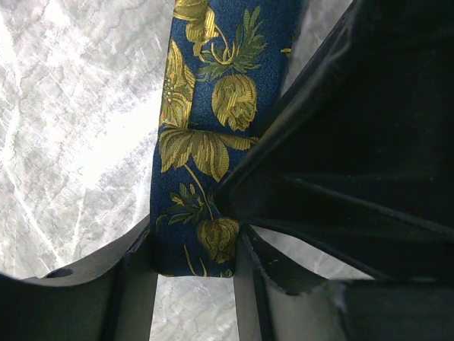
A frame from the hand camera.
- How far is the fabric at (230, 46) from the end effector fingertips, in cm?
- It measures 8.0 centimetres.
